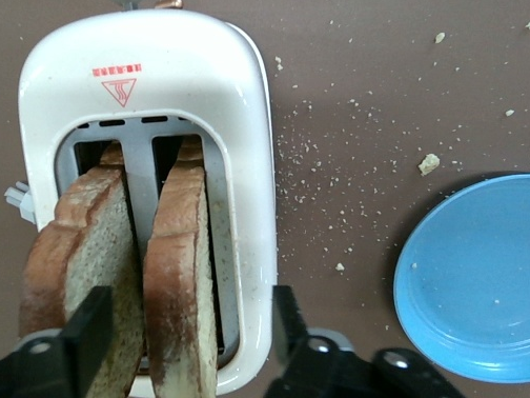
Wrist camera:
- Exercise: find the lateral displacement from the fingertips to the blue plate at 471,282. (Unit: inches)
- right: 9.5 inches
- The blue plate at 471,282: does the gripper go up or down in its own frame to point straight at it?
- down
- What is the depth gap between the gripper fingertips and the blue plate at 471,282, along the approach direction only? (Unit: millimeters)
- 197 millimeters
